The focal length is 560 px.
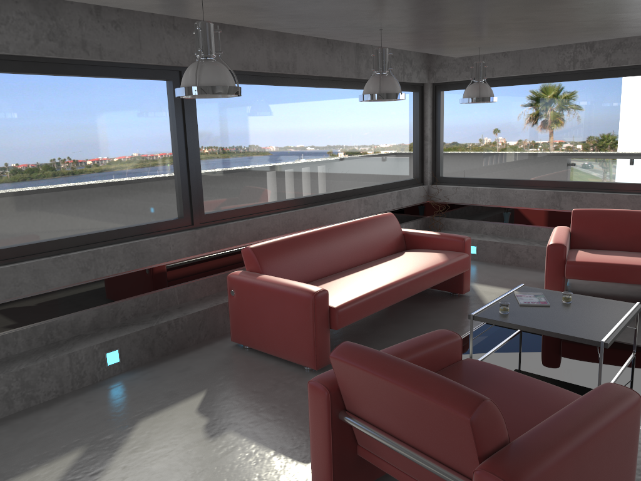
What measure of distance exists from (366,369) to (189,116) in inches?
140

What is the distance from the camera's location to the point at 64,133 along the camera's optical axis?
14.4 feet

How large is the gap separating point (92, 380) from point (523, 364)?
3.36 metres

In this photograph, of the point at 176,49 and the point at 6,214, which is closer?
the point at 6,214

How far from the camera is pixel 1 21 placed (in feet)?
12.6

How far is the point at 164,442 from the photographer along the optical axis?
3.44 metres

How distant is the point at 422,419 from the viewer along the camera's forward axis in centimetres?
222

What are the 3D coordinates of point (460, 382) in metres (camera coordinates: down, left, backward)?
(0.76, -0.75, -2.96)

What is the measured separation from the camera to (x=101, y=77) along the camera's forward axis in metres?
4.57

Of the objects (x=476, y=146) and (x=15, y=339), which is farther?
(x=476, y=146)

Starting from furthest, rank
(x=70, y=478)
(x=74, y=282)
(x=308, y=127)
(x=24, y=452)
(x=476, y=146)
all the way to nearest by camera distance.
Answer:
(x=476, y=146) > (x=308, y=127) > (x=74, y=282) > (x=24, y=452) > (x=70, y=478)

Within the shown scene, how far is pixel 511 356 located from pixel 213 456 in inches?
99.8

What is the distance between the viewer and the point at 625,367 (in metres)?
4.24

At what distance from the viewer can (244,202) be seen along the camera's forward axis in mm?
5873

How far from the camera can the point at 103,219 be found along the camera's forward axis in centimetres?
471

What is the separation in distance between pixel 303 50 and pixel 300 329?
3303mm

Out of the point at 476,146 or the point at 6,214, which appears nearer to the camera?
the point at 6,214

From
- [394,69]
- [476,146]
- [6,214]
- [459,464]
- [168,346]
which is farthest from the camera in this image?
[476,146]

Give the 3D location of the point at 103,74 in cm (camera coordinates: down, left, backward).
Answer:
(-135, 177, -452)

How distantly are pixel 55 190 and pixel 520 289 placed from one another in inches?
156

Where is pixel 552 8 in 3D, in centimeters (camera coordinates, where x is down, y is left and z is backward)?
(-163, -163, -391)

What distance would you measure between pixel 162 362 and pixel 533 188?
5350mm

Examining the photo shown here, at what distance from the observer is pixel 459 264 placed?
5735mm
